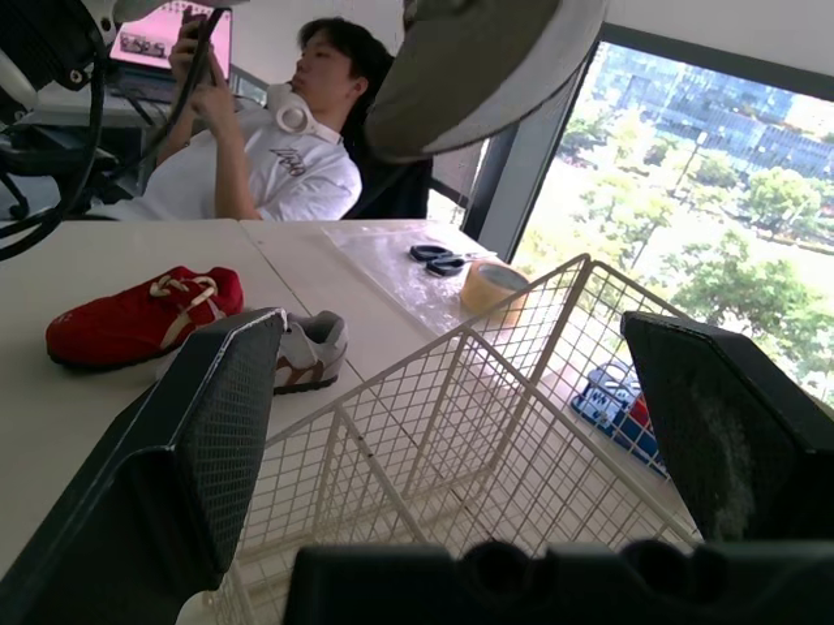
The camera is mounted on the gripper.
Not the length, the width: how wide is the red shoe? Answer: 65 millimetres
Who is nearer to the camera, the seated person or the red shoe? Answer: the red shoe
